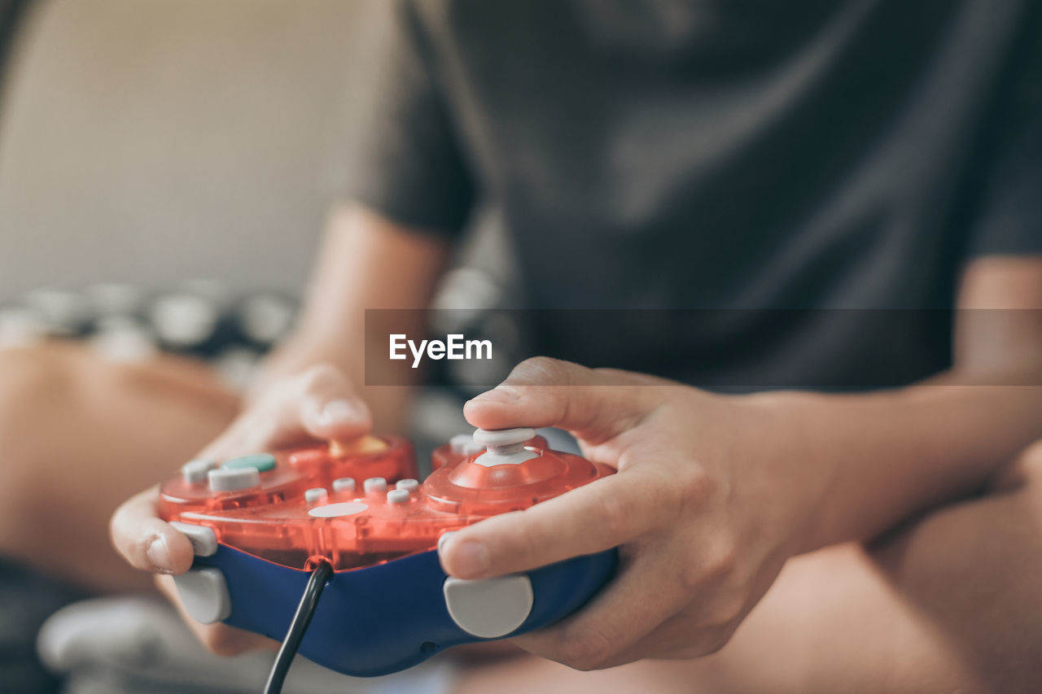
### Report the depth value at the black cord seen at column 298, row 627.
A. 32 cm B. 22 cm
A

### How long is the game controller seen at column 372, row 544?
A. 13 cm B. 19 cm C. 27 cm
A

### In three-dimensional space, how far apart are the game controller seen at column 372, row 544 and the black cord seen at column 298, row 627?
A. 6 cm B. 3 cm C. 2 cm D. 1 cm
B

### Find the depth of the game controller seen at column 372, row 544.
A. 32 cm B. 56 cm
A

